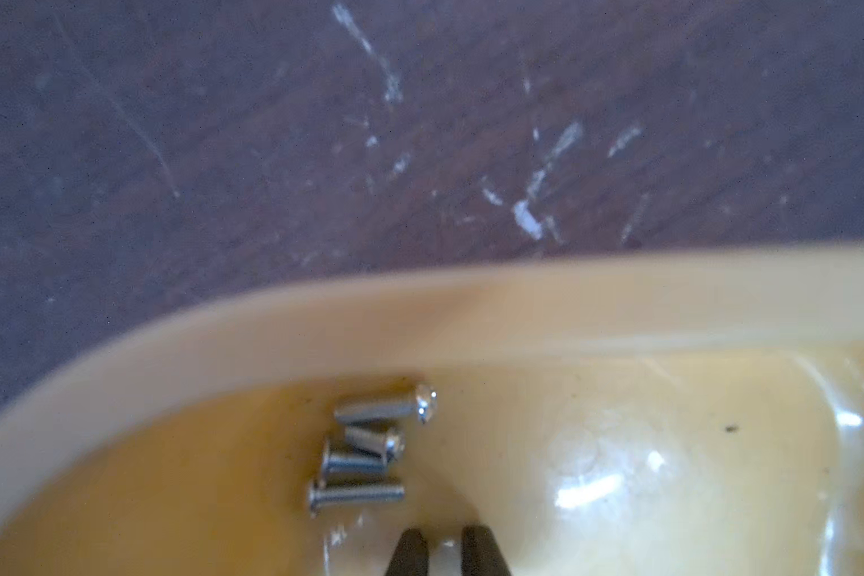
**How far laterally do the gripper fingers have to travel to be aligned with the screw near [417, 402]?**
left by 0.2 inches

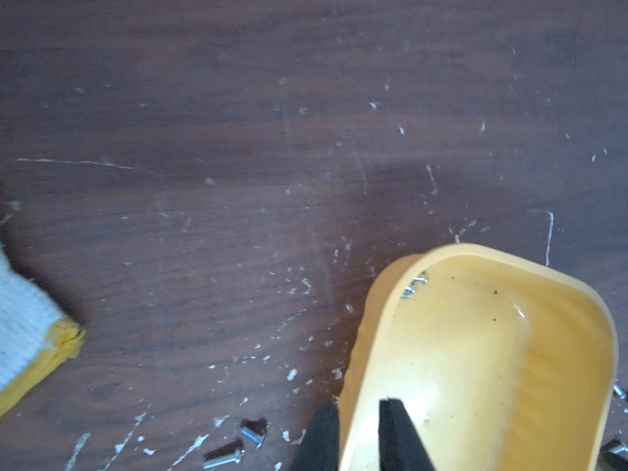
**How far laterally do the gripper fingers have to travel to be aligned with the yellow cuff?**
left by 6.0 inches

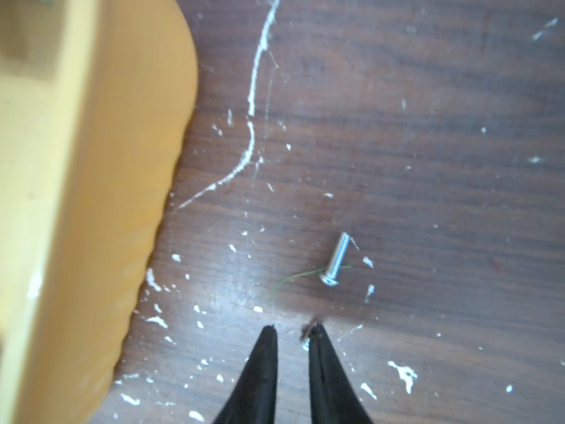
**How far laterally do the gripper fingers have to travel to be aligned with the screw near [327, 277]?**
right by 0.7 inches

